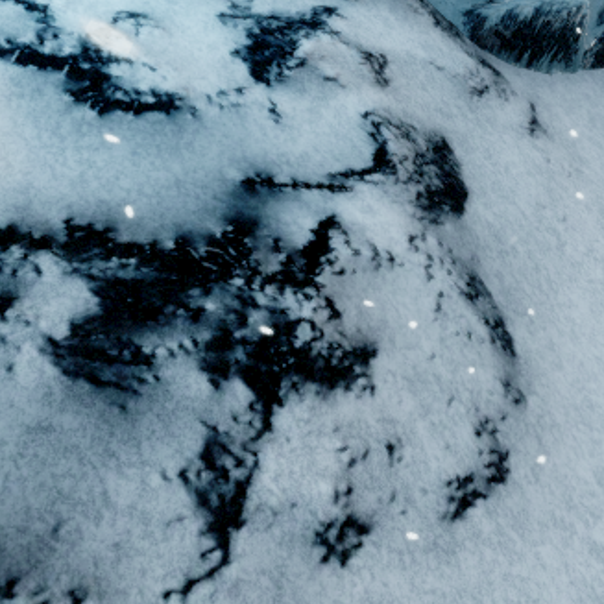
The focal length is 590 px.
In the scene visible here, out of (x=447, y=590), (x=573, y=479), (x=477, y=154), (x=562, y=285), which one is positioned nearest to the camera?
(x=447, y=590)

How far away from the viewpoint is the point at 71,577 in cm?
275

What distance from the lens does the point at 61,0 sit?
4739 mm

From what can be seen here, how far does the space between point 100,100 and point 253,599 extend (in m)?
3.44

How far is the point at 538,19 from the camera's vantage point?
20.8 ft

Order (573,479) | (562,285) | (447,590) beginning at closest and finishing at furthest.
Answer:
(447,590) < (573,479) < (562,285)

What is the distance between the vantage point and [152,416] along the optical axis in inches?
125

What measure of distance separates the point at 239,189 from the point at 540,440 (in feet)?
8.77

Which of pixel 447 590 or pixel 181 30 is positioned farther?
pixel 181 30

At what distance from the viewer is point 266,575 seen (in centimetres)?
292

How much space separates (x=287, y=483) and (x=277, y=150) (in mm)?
2440

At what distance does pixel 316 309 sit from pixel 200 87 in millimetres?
2130

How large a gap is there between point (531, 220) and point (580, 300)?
838 millimetres

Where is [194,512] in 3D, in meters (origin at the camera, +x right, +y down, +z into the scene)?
(-0.50, 1.00, 2.97)

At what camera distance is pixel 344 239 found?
4.04 meters

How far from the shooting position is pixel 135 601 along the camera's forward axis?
2.74 m

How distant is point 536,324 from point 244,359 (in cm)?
242

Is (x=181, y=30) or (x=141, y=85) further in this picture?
(x=181, y=30)

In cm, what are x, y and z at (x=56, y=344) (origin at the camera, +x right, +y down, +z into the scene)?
(-129, 21, 329)

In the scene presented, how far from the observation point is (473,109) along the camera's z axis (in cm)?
565

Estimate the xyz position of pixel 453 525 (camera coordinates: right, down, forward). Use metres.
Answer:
(0.87, 1.25, 3.37)

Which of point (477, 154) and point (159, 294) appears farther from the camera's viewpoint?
point (477, 154)

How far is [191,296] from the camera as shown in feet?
11.6
